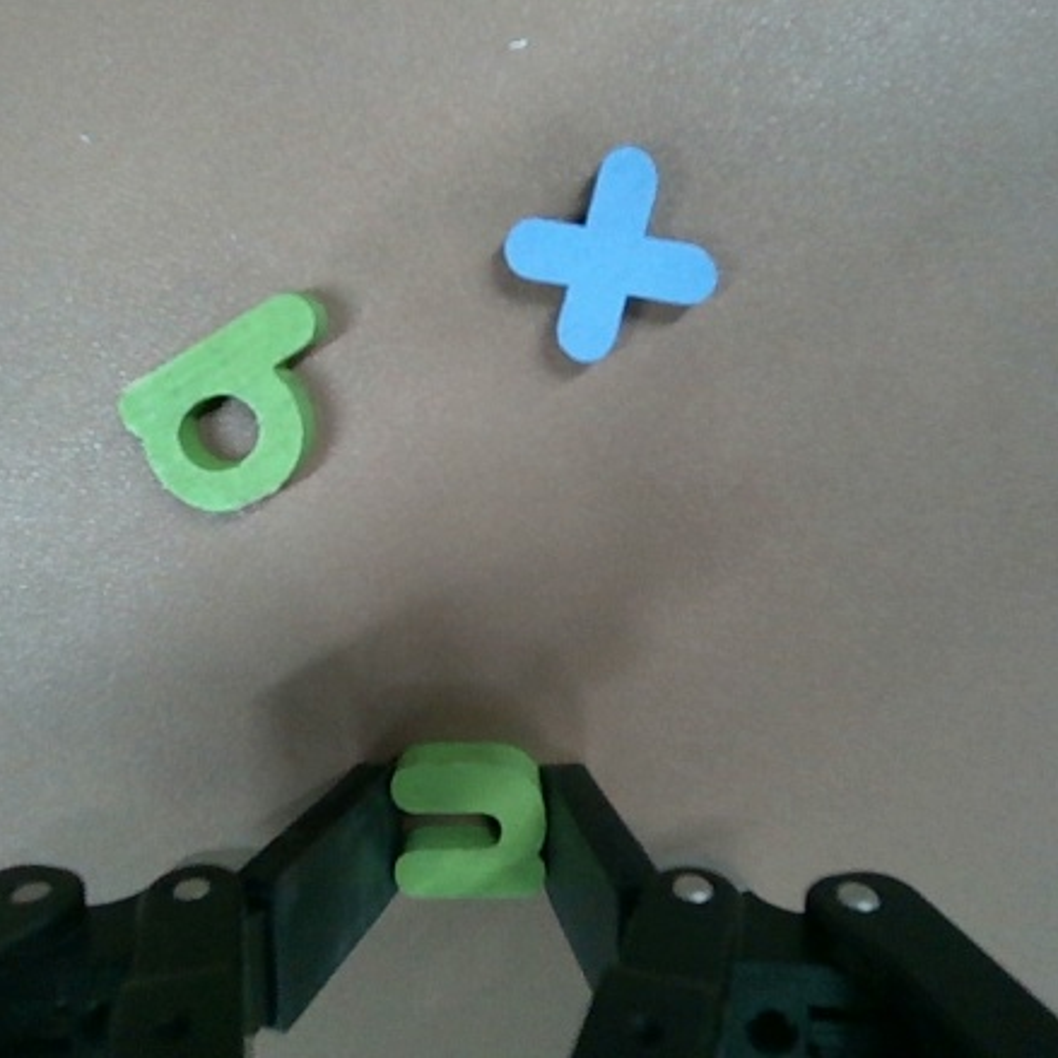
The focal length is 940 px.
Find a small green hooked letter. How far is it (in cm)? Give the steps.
Pixel: (468, 818)
Edges: (468, 743), (468, 897)
Size in the image = 897 - 743 = 154 px
True size ≈ 2.4 cm
Distance = focal length · true size / size in the image = 940 · 2.4 / 154 = 14.6 cm
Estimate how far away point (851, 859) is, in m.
0.154
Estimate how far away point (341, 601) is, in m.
0.147
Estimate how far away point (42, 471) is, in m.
0.143
